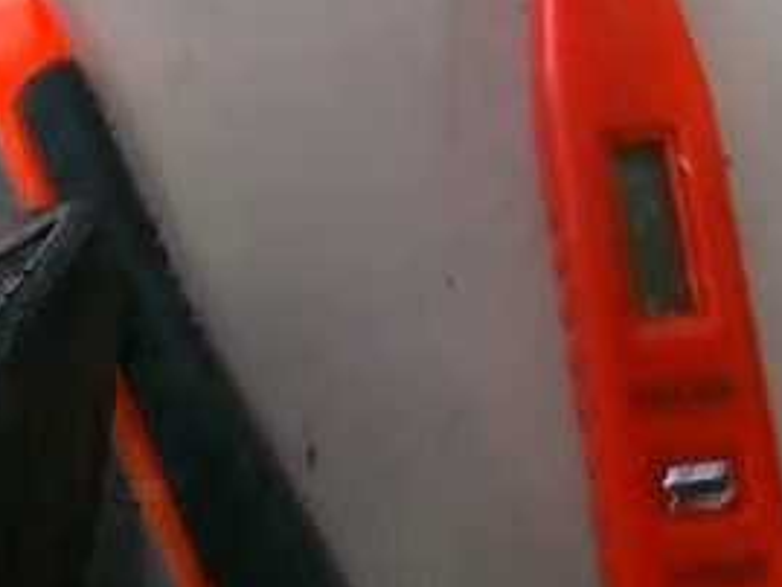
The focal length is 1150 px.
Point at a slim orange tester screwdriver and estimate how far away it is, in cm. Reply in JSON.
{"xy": [702, 582], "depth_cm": 9.4}
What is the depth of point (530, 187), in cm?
11.0
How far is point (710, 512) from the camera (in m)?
0.095
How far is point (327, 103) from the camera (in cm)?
11.2
